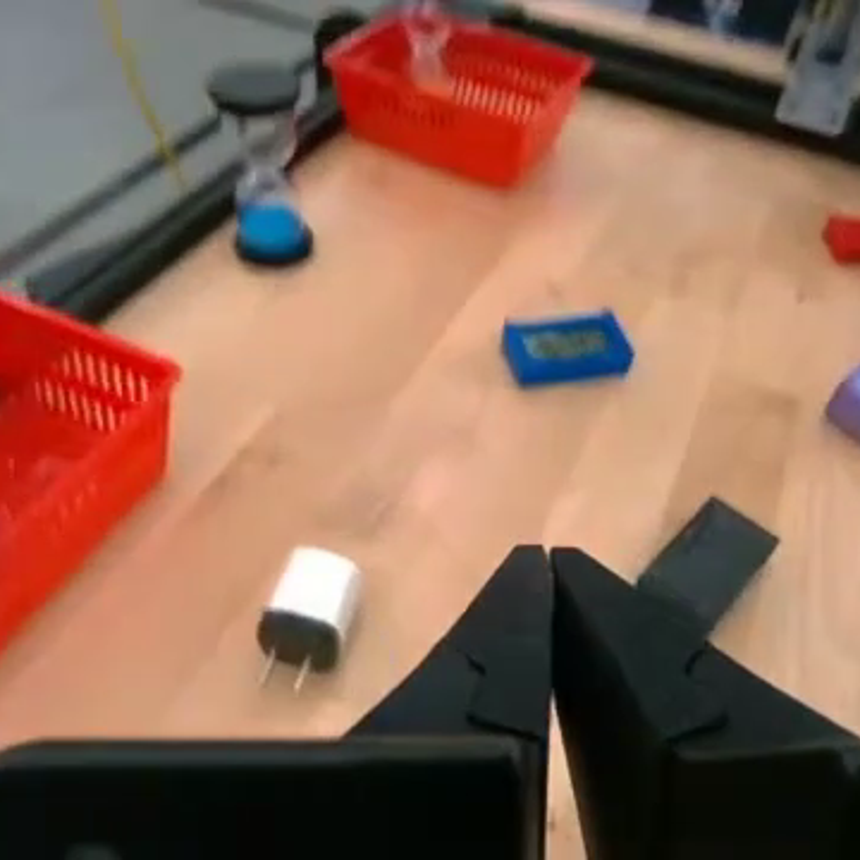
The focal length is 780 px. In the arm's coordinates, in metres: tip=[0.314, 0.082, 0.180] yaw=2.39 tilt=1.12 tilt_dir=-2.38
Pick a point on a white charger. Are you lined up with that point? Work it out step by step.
White charger: pixel (311, 607)
Where the gripper would land if lowered vertically: below the image
Error right in the image ≈ -0.052 m
Error up in the image ≈ 0.084 m
Image right, in the arm's axes = (cos(yaw), sin(yaw)) = (cos(2.39), sin(2.39)) = (-0.731, 0.683)
Image up, in the arm's axes = (-sin(yaw), cos(yaw)) = (-0.683, -0.731)
Move = error right · image right + error up · image up = -0.052 · (-0.731, 0.683) + 0.084 · (-0.683, -0.731) = (-0.019, -0.097) m
Goal = tip + move = (0.314, 0.082) + (-0.019, -0.097) = (0.295, -0.015) m
Distance to move = √((-0.019)² + (-0.097)²) = 0.099 m
Lined up (within 0.02 m)? 0.099 ≥ 0.02, so no
